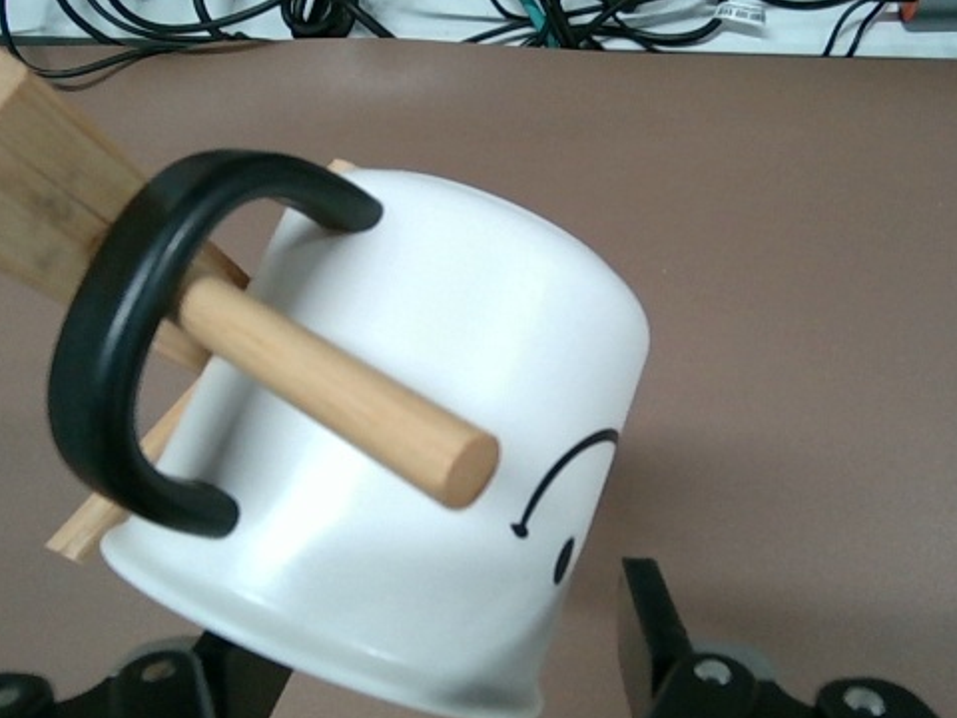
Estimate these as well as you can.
Which side edge of the image does the cup fail to be nearer to than the black handle, right or left?
left
If the arm is centered on the cup and needs to be centered on the black handle, does it move right or left in the camera view?
left
If the photo were a map with north at the top, would the cup be north of the black handle?
no
